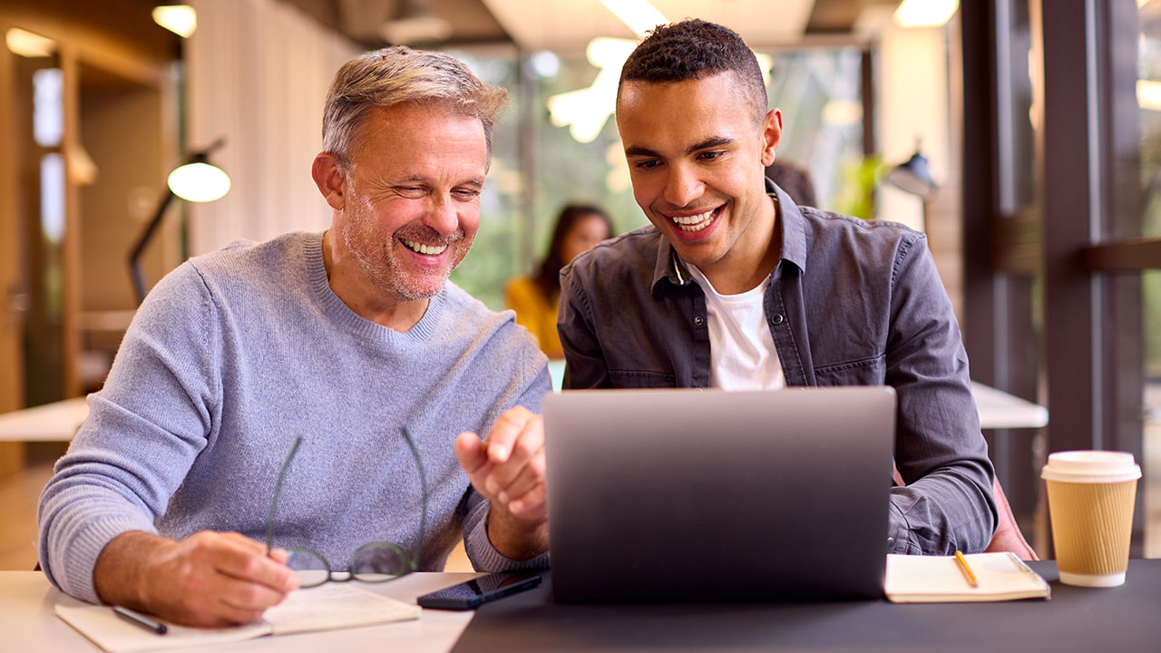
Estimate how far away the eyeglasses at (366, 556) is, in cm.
122.0
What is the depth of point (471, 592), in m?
1.180
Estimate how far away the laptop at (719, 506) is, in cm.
103.3
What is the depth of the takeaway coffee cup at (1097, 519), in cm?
114.6
